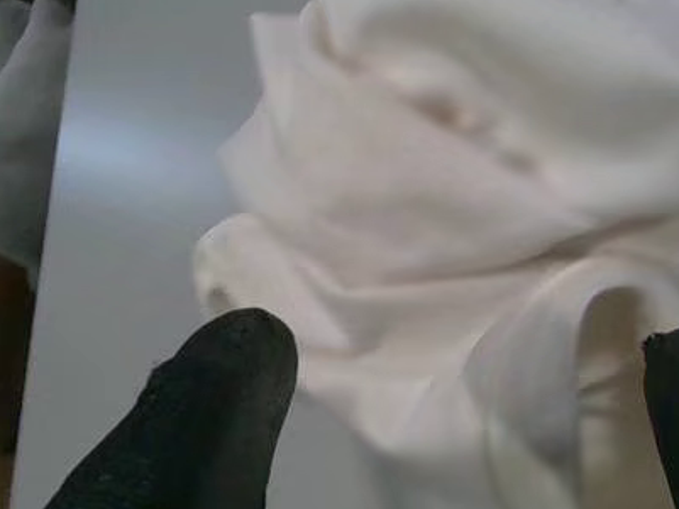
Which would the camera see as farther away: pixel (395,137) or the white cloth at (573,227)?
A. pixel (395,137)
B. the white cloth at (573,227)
A.

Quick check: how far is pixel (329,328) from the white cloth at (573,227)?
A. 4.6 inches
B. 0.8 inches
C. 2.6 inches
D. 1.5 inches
C.

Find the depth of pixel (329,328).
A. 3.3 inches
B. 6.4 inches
B.

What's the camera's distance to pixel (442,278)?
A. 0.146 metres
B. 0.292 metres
A.

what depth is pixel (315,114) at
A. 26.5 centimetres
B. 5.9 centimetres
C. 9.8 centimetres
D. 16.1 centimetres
D.

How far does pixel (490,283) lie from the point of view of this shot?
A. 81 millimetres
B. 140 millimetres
B.

